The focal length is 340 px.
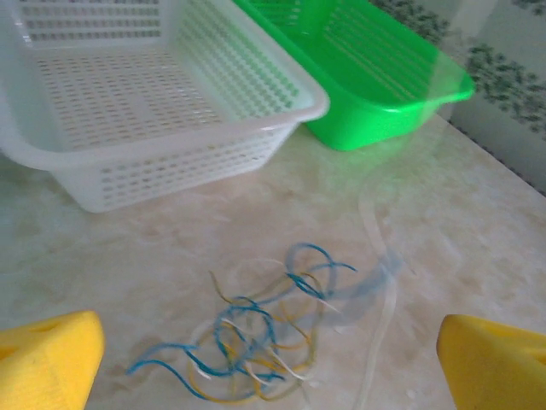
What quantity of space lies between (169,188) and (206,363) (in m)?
0.156

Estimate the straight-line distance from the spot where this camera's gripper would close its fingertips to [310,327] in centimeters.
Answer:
20.2

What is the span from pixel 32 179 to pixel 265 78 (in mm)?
252

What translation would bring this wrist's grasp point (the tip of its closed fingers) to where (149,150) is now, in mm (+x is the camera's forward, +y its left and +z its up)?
(127, 78, 72)

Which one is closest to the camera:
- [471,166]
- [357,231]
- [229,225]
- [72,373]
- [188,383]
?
[72,373]

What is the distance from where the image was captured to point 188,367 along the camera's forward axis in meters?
0.240

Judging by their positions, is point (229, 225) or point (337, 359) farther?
point (229, 225)

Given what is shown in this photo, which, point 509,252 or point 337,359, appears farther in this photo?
point 509,252

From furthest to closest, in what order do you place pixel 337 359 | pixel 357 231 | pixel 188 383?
pixel 357 231
pixel 337 359
pixel 188 383

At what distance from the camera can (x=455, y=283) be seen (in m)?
0.352

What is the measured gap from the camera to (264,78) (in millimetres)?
372

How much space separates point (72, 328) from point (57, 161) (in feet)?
0.487

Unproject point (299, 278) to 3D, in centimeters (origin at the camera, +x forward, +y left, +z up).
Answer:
(30.9, -3.0, -6.5)

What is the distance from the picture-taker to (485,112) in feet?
1.971

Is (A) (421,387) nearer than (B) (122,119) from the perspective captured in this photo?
Yes

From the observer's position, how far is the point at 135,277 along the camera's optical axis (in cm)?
27.2

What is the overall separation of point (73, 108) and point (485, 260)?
496mm

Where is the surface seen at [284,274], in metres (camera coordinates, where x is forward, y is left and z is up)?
(0.308, -0.016, -0.061)

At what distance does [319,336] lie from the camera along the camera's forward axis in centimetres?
27.8

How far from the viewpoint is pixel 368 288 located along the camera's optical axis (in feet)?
1.053

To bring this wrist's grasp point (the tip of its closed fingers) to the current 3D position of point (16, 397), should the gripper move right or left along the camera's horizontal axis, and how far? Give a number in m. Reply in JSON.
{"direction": "left", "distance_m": 0.050}

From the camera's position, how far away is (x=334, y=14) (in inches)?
24.16

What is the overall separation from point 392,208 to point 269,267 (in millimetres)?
184

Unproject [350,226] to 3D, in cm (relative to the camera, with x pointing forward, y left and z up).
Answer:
(36.7, -9.0, -2.1)

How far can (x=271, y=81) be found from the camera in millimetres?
364

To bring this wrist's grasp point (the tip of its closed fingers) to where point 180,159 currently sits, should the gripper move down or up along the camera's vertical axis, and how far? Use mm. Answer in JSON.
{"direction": "up", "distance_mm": 73}

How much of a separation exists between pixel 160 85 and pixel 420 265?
379 millimetres
